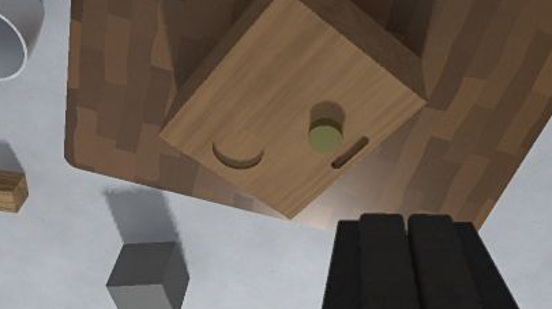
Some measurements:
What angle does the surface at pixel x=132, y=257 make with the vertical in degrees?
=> 0
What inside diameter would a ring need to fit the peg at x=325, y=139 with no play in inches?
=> 1.1
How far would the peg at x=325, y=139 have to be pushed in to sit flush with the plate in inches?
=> 0.4
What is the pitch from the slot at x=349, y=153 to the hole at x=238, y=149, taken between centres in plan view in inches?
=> 3.6
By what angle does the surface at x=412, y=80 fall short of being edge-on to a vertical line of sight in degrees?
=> 1
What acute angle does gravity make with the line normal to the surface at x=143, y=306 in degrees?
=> 0
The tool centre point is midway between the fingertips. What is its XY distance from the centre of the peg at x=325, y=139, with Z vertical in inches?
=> 8.1
